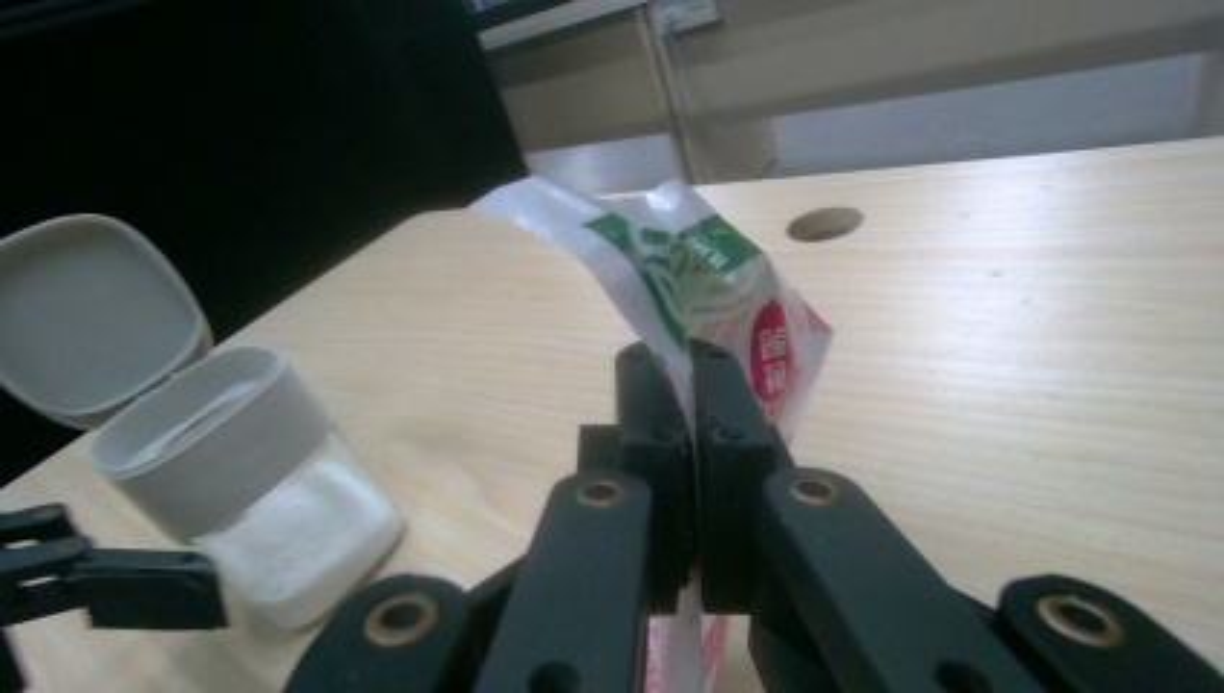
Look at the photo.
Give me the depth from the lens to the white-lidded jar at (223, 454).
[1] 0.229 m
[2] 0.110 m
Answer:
1
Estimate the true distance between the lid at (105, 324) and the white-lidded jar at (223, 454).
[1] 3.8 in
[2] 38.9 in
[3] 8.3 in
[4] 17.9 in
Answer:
1
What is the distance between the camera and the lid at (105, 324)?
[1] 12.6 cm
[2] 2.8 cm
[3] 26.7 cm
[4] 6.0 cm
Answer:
3
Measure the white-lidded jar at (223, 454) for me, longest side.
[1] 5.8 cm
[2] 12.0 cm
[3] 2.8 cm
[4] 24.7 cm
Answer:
2
